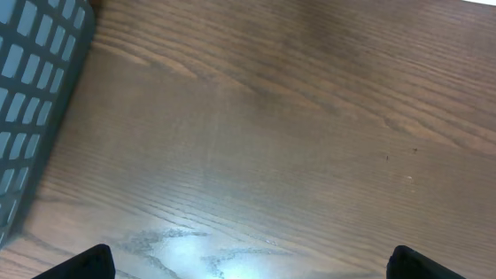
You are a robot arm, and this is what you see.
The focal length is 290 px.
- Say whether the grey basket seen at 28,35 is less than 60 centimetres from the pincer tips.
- Yes
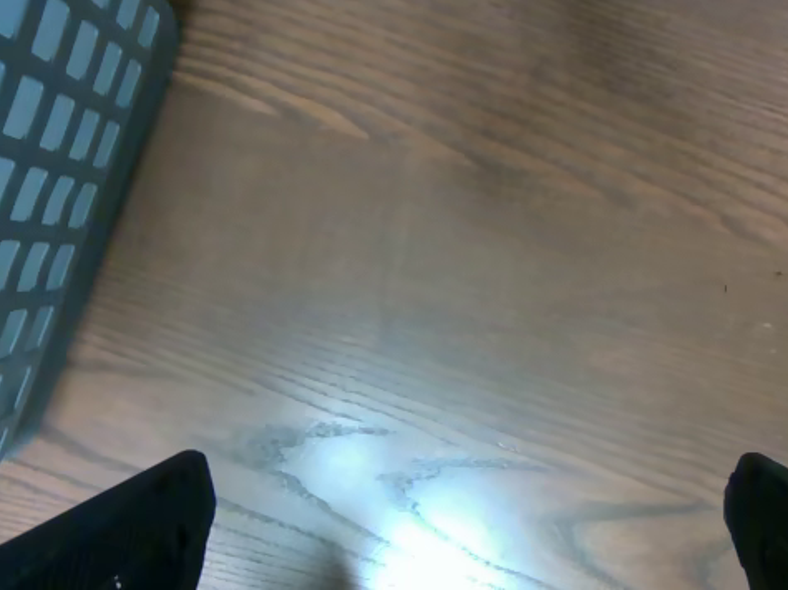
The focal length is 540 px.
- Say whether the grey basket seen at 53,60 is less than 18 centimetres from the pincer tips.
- No
